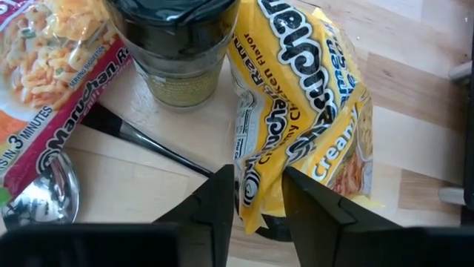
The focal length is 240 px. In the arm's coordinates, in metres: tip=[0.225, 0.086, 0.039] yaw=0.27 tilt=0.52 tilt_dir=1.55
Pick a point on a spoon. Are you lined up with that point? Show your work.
Spoon: pixel (37, 196)
Where the gripper would land: (259, 175)
Error right in the picture ≈ -0.106 m
Error up in the picture ≈ -0.011 m
Picture right, in the arm's axes = (cos(yaw), sin(yaw)) = (cos(0.27), sin(0.27)) = (0.964, 0.267)
Picture up, in the arm's axes = (-sin(yaw), cos(yaw)) = (-0.267, 0.964)
Move = error right · picture right + error up · picture up = -0.106 · (0.964, 0.267) + (-0.011) · (-0.267, 0.964) = (-0.099, -0.039) m
Goal = tip + move = (0.225, 0.086) + (-0.099, -0.039) = (0.126, 0.047) m
Distance to move = √((-0.099)² + (-0.039)²) = 0.106 m
Lined up (within 0.02 m)? 0.106 ≥ 0.02, so no
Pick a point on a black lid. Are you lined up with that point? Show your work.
Black lid: pixel (174, 44)
Where the gripper would land: (259, 175)
Error right in the picture ≈ -0.036 m
Error up in the picture ≈ 0.041 m
Picture right, in the arm's axes = (cos(yaw), sin(yaw)) = (cos(0.27), sin(0.27)) = (0.964, 0.267)
Picture up, in the arm's axes = (-sin(yaw), cos(yaw)) = (-0.267, 0.964)
Move = error right · picture right + error up · picture up = -0.036 · (0.964, 0.267) + 0.041 · (-0.267, 0.964) = (-0.046, 0.030) m
Goal = tip + move = (0.225, 0.086) + (-0.046, 0.030) = (0.179, 0.116) m
Distance to move = √((-0.046)² + 0.030²) = 0.055 m
Lined up (within 0.02 m)? 0.055 ≥ 0.02, so no
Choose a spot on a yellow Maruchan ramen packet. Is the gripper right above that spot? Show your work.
Yellow Maruchan ramen packet: pixel (297, 96)
Where the gripper would land: (259, 175)
Error right in the picture ≈ 0.013 m
Error up in the picture ≈ 0.034 m
Picture right, in the arm's axes = (cos(yaw), sin(yaw)) = (cos(0.27), sin(0.27)) = (0.964, 0.267)
Picture up, in the arm's axes = (-sin(yaw), cos(yaw)) = (-0.267, 0.964)
Move = error right · picture right + error up · picture up = 0.013 · (0.964, 0.267) + 0.034 · (-0.267, 0.964) = (0.003, 0.036) m
Goal = tip + move = (0.225, 0.086) + (0.003, 0.036) = (0.228, 0.122) m
Distance to move = √(0.003² + 0.036²) = 0.036 m
Lined up (within 0.02 m)? 0.036 ≥ 0.02, so no
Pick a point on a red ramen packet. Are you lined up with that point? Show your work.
Red ramen packet: pixel (51, 81)
Where the gripper would land: (259, 175)
Error right in the picture ≈ -0.096 m
Error up in the picture ≈ 0.042 m
Picture right, in the arm's axes = (cos(yaw), sin(yaw)) = (cos(0.27), sin(0.27)) = (0.964, 0.267)
Picture up, in the arm's axes = (-sin(yaw), cos(yaw)) = (-0.267, 0.964)
Move = error right · picture right + error up · picture up = -0.096 · (0.964, 0.267) + 0.042 · (-0.267, 0.964) = (-0.104, 0.015) m
Goal = tip + move = (0.225, 0.086) + (-0.104, 0.015) = (0.121, 0.101) m
Distance to move = √((-0.104)² + 0.015²) = 0.105 m
Lined up (within 0.02 m)? 0.105 ≥ 0.02, so no
